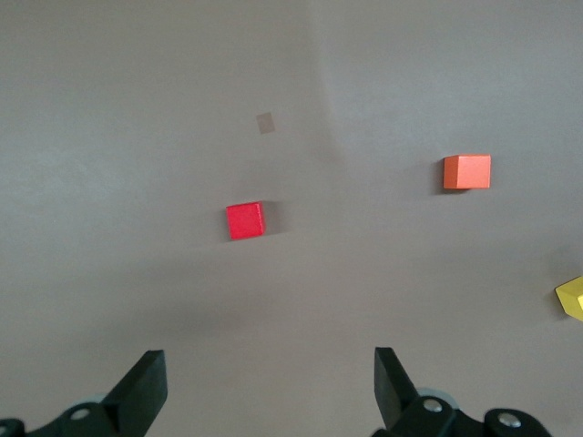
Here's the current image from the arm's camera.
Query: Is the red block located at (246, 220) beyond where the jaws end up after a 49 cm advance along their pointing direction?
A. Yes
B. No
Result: B
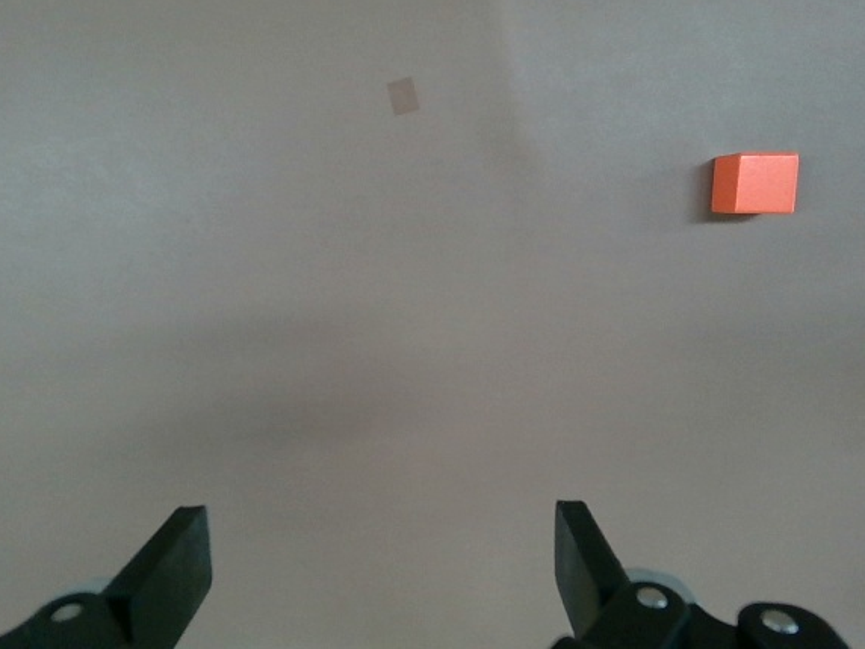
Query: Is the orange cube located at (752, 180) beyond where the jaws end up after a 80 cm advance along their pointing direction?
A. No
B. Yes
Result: A
